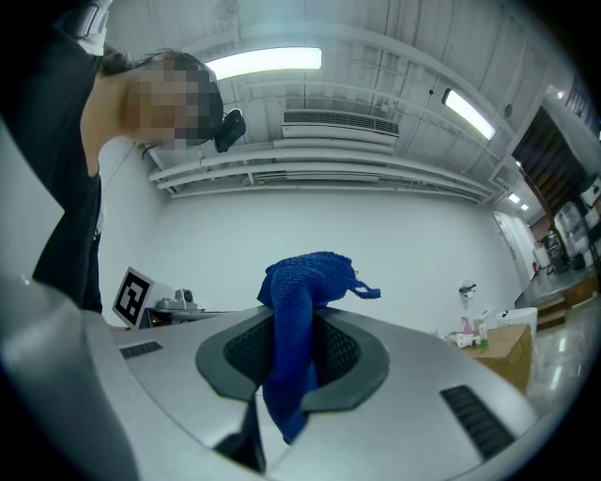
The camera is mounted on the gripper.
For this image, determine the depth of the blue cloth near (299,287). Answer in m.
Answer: The blue cloth near (299,287) has a depth from the camera of 0.09 m.
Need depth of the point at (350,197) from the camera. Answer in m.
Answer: Measured from the camera, the point at (350,197) is 1.74 m away.
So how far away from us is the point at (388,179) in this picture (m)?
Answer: The point at (388,179) sits 1.78 m from the camera.
